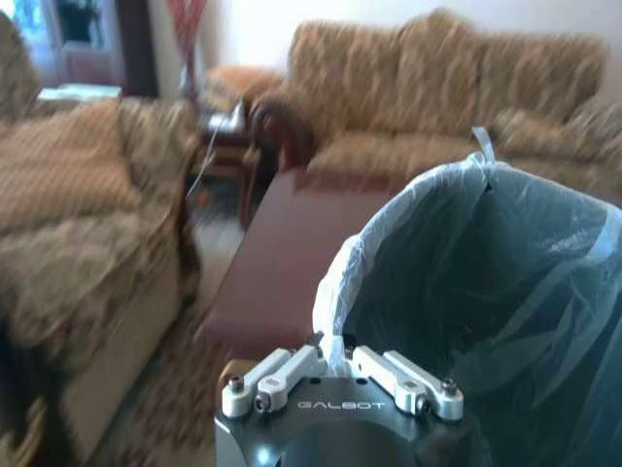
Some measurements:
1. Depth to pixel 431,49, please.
approximately 2112 mm
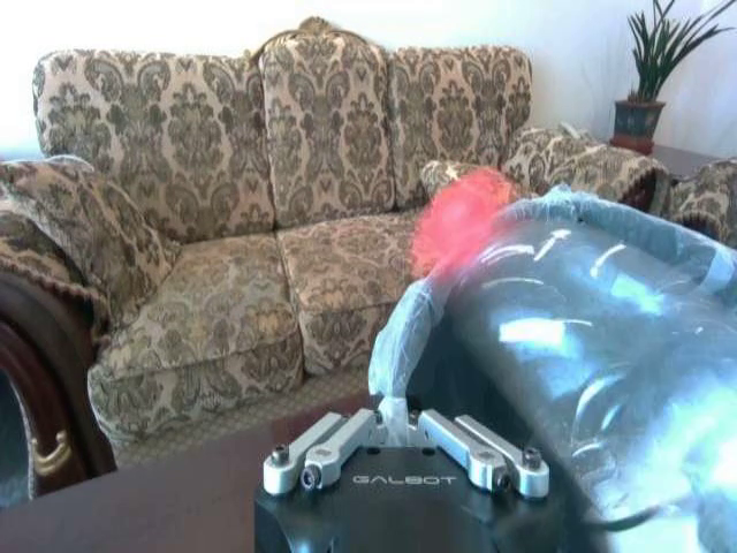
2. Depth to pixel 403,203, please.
approximately 1727 mm
